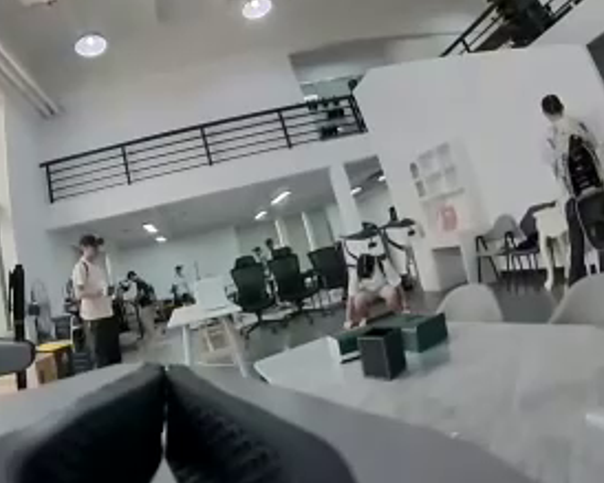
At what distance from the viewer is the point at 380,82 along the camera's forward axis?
5.63 m

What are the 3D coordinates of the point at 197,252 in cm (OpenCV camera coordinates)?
(-231.2, 28.2, 730.3)

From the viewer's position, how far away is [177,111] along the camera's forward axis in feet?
18.09

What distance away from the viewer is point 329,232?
29.580ft

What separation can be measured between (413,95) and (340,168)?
1804mm

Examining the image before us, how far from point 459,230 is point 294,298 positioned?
2.53 m

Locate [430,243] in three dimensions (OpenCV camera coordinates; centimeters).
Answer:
(187.5, 5.1, 510.9)

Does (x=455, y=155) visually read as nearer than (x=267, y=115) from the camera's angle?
Yes

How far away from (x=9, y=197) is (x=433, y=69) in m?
6.38

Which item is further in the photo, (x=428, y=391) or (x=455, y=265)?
(x=455, y=265)

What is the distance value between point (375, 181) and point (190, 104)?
538.7 centimetres

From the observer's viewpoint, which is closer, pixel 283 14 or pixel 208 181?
pixel 208 181

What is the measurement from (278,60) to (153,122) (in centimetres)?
286.0

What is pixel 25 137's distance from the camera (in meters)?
4.05

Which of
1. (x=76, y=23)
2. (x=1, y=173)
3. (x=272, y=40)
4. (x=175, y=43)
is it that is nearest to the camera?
(x=1, y=173)

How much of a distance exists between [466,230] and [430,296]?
98.5 cm

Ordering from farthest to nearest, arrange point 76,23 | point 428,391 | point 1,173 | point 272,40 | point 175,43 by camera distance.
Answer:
point 272,40 > point 175,43 > point 76,23 > point 1,173 > point 428,391

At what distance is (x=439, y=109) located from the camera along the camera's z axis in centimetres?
471.1

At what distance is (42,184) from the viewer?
4518mm

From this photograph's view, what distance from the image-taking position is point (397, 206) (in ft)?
20.29

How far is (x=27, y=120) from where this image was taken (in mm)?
4155

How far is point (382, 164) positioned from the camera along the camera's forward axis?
20.538 feet

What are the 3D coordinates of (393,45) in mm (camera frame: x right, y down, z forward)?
(2517, -4610, 7740)
